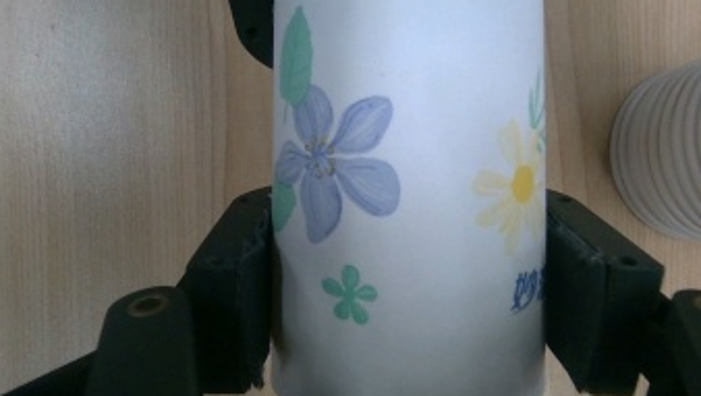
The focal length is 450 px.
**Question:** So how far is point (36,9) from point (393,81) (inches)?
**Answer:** Roughly 6.5 in

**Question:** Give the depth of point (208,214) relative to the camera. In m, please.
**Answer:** Roughly 0.167 m

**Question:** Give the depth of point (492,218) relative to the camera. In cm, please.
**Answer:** Roughly 6.9 cm

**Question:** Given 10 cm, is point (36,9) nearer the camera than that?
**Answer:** No

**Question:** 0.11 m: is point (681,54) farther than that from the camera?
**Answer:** Yes

